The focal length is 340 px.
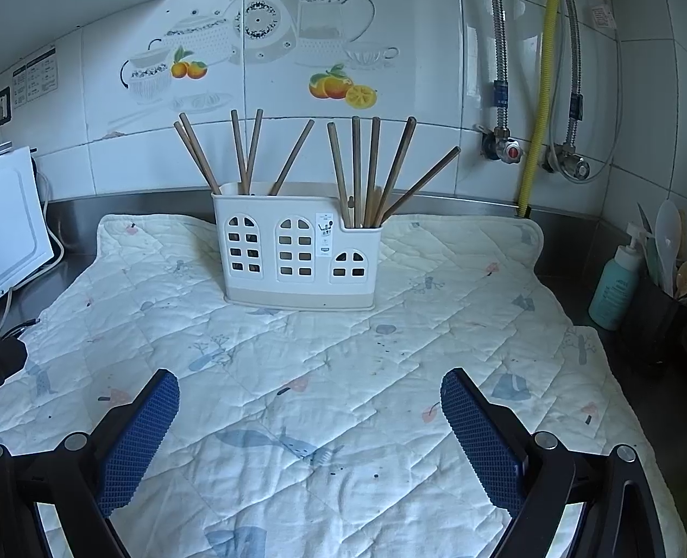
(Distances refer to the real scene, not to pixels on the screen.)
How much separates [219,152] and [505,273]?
504 mm

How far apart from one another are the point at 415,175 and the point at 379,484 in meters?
0.43

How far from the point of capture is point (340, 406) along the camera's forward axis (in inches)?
11.04

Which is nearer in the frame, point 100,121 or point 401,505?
point 401,505

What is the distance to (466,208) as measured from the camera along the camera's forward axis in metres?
0.49

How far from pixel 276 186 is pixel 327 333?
18.7 cm

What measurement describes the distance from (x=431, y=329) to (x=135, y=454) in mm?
356

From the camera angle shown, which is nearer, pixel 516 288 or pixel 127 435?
pixel 127 435

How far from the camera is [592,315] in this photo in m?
0.42

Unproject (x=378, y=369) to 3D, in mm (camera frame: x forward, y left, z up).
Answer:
(324, -36, -89)

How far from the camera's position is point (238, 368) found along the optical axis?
0.31 m

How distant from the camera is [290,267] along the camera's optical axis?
1.263 feet

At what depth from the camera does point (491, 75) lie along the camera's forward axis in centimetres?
41.0

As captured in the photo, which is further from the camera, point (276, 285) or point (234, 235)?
point (276, 285)

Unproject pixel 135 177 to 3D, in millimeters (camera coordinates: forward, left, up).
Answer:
(498, 370, 186)

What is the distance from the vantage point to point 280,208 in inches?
13.75

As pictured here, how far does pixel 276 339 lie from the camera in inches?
13.99

